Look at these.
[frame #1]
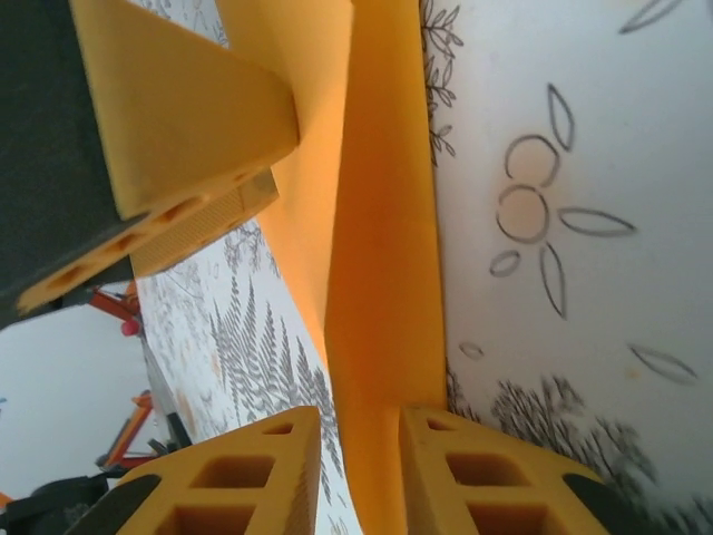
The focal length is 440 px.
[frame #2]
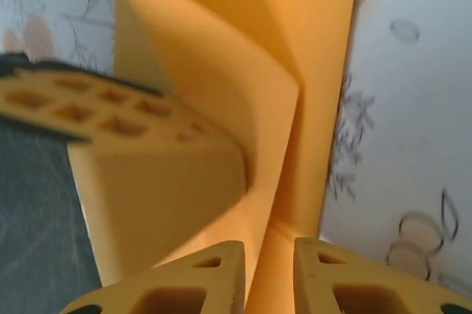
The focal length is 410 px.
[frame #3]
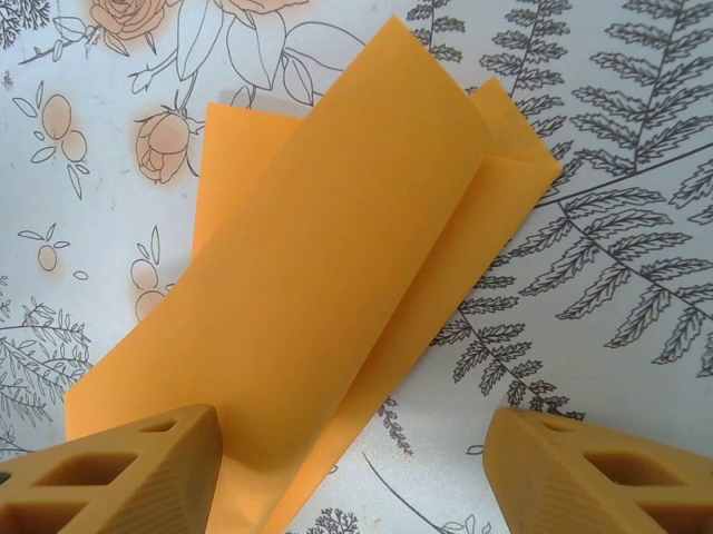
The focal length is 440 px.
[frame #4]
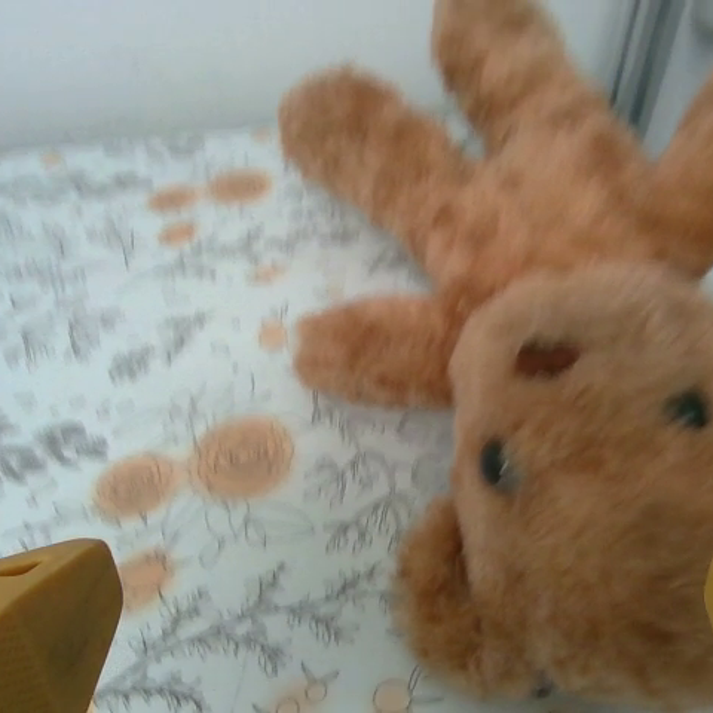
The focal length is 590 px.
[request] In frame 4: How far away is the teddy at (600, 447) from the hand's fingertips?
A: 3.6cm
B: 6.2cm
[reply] B
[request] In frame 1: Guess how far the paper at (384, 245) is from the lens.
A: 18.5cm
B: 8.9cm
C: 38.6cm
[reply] B
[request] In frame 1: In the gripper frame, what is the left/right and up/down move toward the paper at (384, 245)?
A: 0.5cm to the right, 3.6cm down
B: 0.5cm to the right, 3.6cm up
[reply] B
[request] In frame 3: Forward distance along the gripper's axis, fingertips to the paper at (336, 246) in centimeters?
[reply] 0.6cm.
